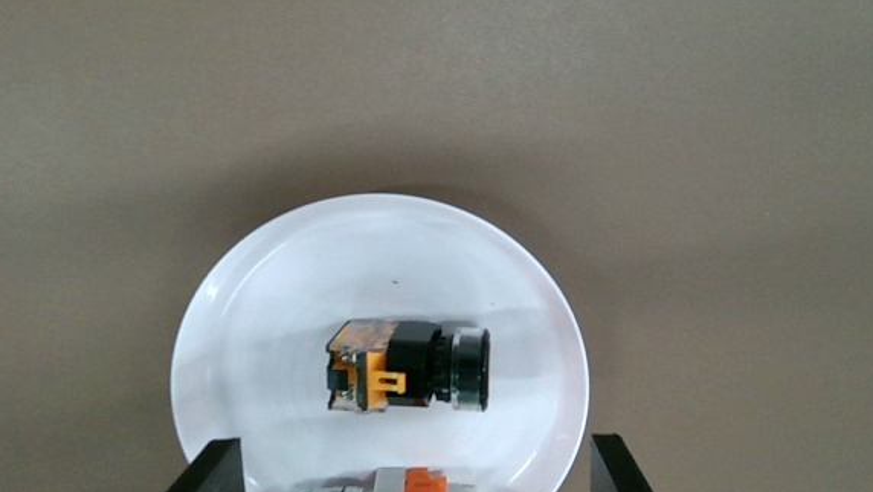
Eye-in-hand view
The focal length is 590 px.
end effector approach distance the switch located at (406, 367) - 3.0 inches
